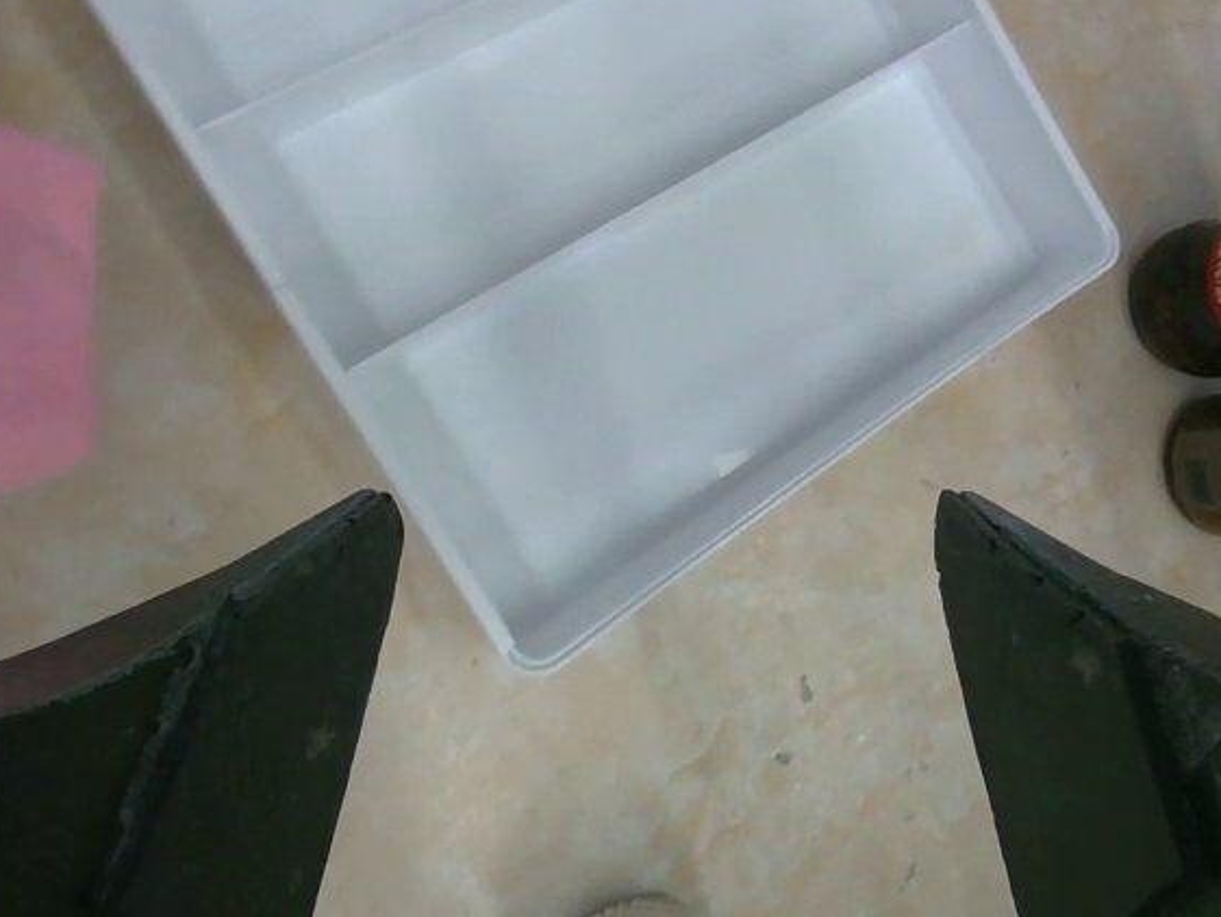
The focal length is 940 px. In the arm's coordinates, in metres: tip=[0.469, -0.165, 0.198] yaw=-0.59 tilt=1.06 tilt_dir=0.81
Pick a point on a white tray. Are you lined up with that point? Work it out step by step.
White tray: at (618, 135)
Spot straight below the gripper: (514, 537)
Offset right in the picture ≈ 0.031 m
Offset up in the picture ≈ 0.142 m
Picture right, in the arm's axes = (cos(yaw), sin(yaw)) = (cos(-0.59), sin(-0.59)) = (0.831, -0.556)
Picture up, in the arm's axes = (-sin(yaw), cos(yaw)) = (0.556, 0.831)
Move = offset right · picture right + offset up · picture up = 0.031 · (0.831, -0.556) + 0.142 · (0.556, 0.831) = (0.105, 0.101) m
New position = tip + move = (0.469, -0.165) + (0.105, 0.101) = (0.574, -0.064) m
Length of the move = √(0.105² + 0.101²) = 0.146 m
Lined up (within 0.02 m)? 0.146 ≥ 0.02, so no
